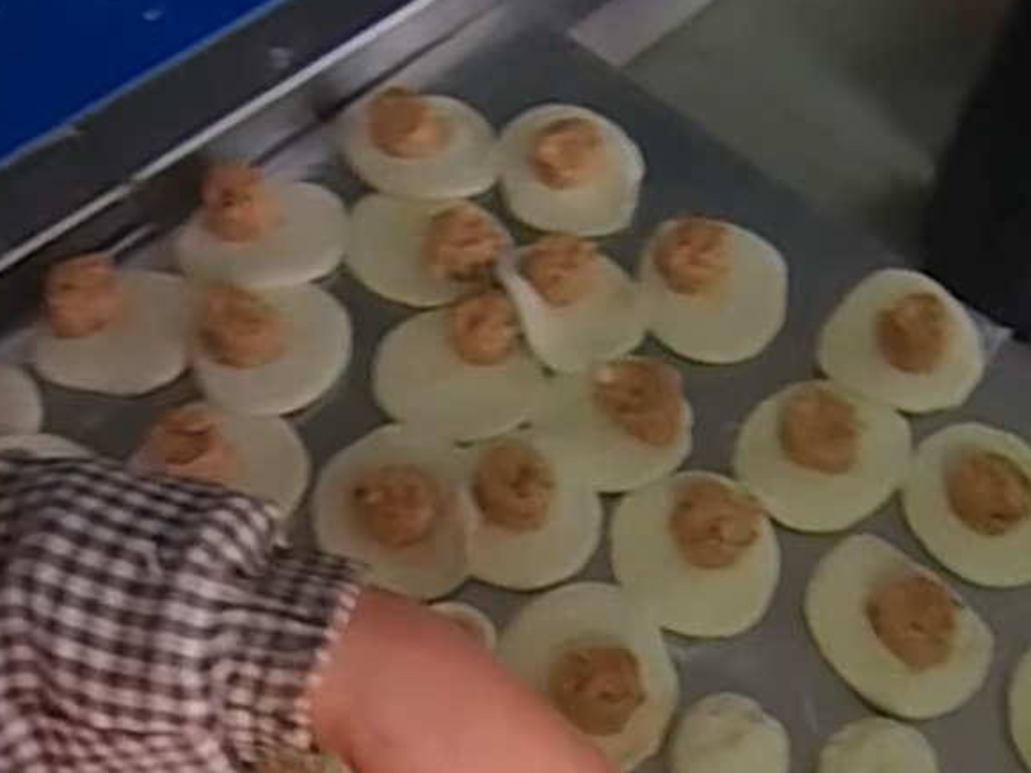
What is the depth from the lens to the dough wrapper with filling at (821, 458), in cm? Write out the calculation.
Edge pixels: (731, 457), (909, 457)
Physical span across the line of sight ≈ 9.3 cm
Span in the image = 909 - 731 = 178 px
Focal length ≈ 1240 px
Depth = focal length · physical span / span in the image = 1240 · 9.3 / 178 = 64.8 cm
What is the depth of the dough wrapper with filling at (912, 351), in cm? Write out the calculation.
Edge pixels: (835, 306), (978, 383)
Physical span across the line of sight ≈ 9.0 cm
Span in the image = √((978 - 835)² + (383 - 306)²) = 162 px
Depth = focal length · physical span / span in the image = 1240 · 9.0 / 162 = 68.9 cm
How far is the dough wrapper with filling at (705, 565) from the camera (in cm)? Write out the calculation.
Edge pixels: (609, 556), (781, 556)
Physical span across the line of sight ≈ 8.6 cm
Span in the image = 781 - 609 = 172 px
Depth = focal length · physical span / span in the image = 1240 · 8.6 / 172 = 62.0 cm
